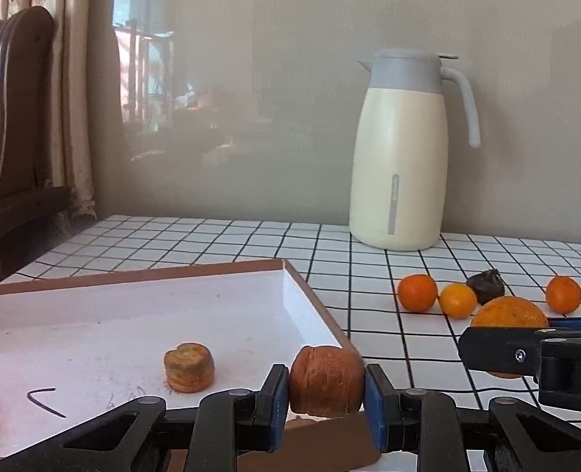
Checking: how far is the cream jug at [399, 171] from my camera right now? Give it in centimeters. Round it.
52
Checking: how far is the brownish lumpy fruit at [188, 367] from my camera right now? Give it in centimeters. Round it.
26
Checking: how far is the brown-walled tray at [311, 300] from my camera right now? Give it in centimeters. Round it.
32
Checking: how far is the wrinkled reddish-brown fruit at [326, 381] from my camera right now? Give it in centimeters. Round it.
14
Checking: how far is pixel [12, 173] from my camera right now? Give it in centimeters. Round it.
57
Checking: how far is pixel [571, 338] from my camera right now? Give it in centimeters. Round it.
10
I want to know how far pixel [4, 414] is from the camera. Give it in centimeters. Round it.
22
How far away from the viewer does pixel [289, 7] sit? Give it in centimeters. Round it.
61
